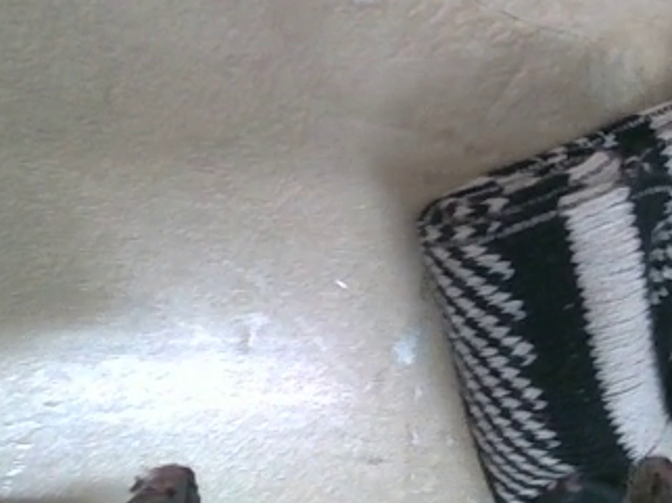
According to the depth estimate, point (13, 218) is 11.5 cm from the camera.
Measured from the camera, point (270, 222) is 13.0 cm away.
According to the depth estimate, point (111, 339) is 12.6 cm from the camera.
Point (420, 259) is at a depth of 14.3 cm.
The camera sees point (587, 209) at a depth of 11.5 cm.
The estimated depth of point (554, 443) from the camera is 12.9 cm.
